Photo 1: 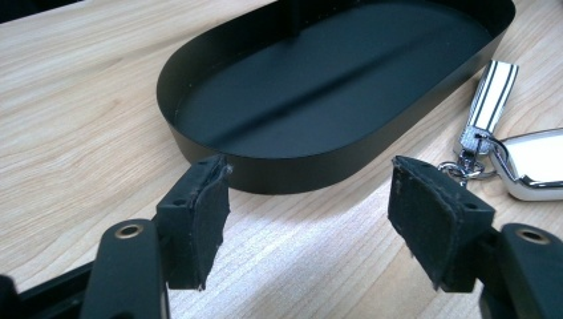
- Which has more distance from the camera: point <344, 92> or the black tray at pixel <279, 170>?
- point <344, 92>
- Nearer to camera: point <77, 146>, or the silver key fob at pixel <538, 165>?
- the silver key fob at pixel <538, 165>
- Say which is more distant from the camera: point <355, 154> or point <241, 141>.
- point <241, 141>
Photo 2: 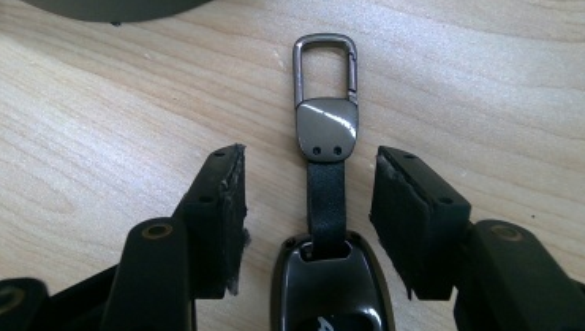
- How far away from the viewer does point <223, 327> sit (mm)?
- approx. 127 mm
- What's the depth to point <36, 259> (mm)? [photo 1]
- approx. 140 mm
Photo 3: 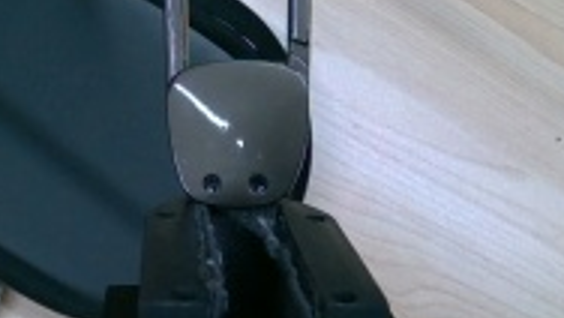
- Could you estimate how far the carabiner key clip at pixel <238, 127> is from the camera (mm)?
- approx. 98 mm
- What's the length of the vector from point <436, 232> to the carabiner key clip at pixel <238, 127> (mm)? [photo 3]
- approx. 230 mm
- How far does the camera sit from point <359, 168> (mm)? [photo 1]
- approx. 162 mm
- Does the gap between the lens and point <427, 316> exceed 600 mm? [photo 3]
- no
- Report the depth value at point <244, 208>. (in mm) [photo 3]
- approx. 99 mm
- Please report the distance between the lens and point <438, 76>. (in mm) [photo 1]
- approx. 215 mm
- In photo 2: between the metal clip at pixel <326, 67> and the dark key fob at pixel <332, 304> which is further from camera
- the metal clip
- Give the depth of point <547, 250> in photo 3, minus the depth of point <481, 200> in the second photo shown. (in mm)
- 194 mm
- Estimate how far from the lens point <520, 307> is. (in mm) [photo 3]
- approx. 311 mm
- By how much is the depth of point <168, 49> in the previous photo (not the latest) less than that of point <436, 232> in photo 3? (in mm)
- 195 mm
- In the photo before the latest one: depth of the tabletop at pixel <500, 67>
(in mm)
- approx. 120 mm
